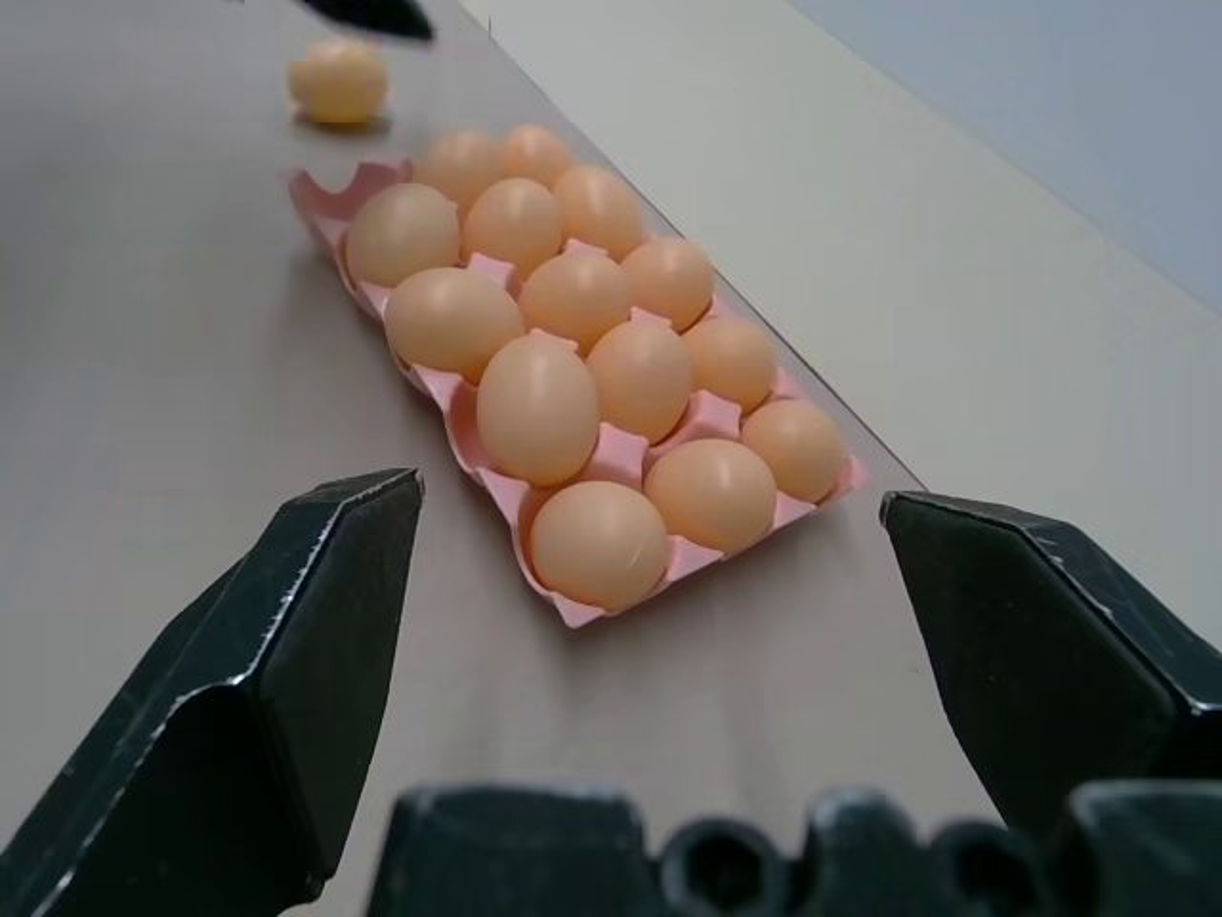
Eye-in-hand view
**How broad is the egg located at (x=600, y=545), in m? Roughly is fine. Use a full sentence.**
To grasp the egg located at (x=600, y=545), the gripper must open about 0.04 metres.

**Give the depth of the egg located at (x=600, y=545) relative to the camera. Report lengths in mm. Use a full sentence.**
The z-distance from the camera to the egg located at (x=600, y=545) is 215 millimetres.

